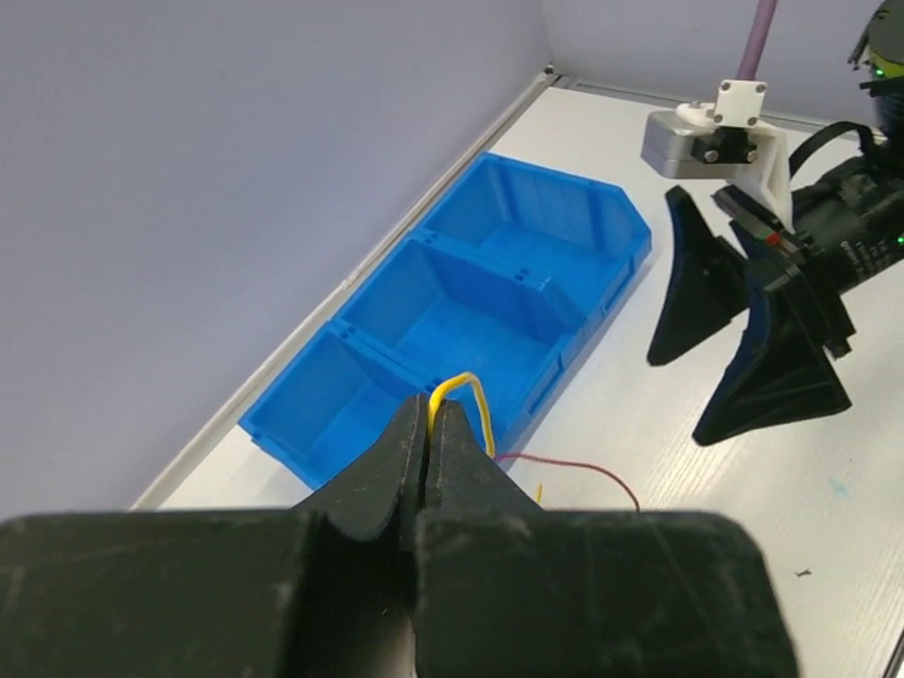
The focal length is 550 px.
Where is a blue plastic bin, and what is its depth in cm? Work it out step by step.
Pixel: (500, 286)
Opposite edges: (382, 264), (540, 409)
Apparent size = sqrt((540 - 382)^2 + (409 - 264)^2) = 214 px
Physical size: about 25.5 cm
Depth = focal length * physical size / apparent size = 550 * 25.5 / 214 = 65.5 cm
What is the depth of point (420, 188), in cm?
88.9
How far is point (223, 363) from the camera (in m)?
0.750
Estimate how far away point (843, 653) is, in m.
0.431
